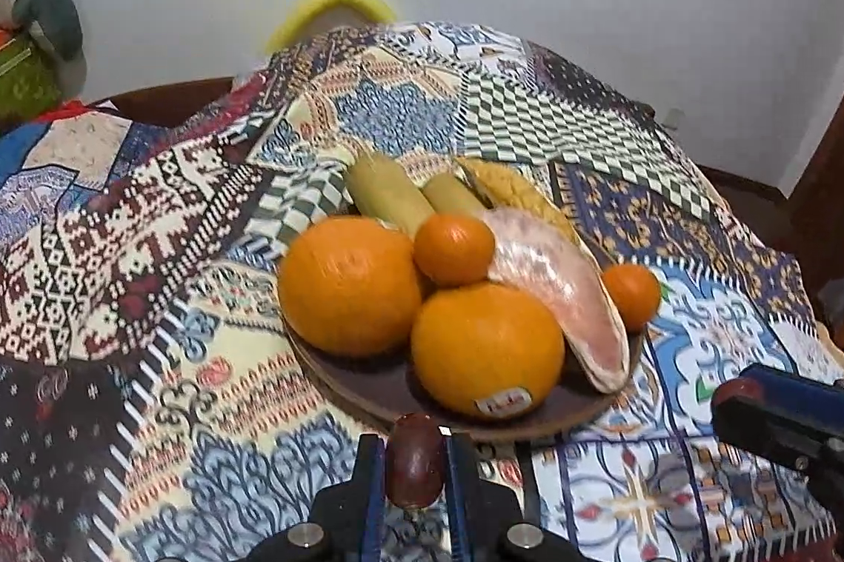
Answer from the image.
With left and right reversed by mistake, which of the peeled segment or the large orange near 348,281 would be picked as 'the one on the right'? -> the large orange
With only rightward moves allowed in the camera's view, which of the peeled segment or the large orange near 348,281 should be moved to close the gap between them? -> the large orange
